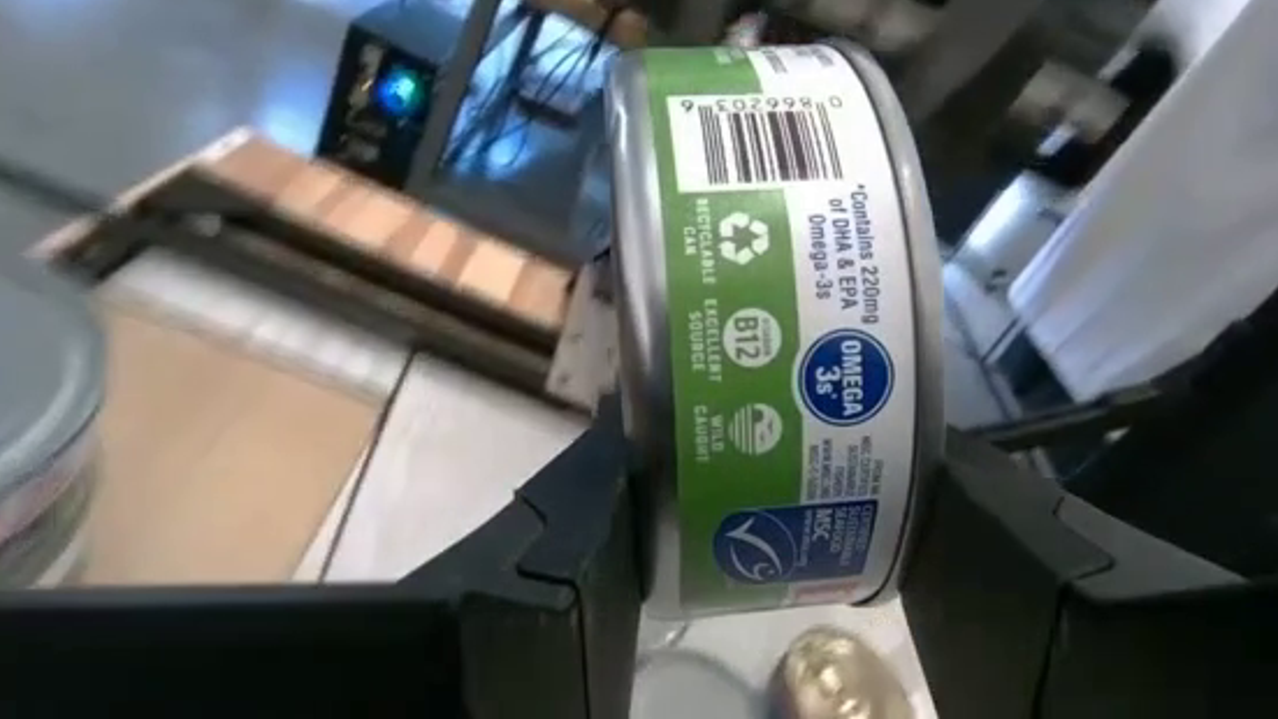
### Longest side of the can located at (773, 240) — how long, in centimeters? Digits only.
6.8

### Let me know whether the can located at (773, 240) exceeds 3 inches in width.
No.

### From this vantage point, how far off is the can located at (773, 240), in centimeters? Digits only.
7.9

